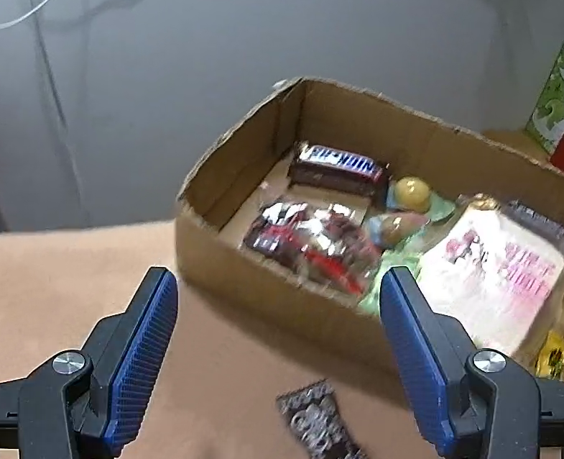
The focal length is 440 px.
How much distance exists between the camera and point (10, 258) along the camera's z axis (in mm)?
238

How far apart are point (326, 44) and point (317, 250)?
20.17 inches

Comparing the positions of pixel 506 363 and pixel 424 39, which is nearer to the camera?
pixel 506 363

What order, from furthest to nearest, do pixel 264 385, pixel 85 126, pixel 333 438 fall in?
pixel 85 126, pixel 264 385, pixel 333 438

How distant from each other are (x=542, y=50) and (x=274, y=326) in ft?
2.752

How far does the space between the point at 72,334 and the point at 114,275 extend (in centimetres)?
4.5

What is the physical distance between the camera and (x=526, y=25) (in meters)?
0.684

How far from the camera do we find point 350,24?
0.615m

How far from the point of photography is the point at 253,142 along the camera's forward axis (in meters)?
0.284

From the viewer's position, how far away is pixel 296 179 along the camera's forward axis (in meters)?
0.306

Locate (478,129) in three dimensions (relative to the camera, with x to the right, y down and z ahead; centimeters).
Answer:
(42.2, -20.3, 86.3)

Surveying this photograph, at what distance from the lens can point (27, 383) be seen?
0.241ft

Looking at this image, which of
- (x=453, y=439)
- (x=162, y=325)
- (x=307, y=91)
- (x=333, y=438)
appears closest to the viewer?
(x=453, y=439)

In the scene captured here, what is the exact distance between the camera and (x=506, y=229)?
0.838 ft

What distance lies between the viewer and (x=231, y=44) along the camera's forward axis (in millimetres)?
598

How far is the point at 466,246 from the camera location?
0.814 ft

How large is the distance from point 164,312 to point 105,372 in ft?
0.110

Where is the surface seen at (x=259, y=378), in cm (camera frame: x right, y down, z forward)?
(-1.1, 7.8, 22.1)

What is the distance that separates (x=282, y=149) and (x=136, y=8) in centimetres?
36.3

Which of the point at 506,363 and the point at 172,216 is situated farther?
the point at 172,216

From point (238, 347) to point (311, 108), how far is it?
18.6cm

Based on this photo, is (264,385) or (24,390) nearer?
(24,390)

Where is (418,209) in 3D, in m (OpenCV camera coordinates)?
(0.097, -0.012, 0.304)
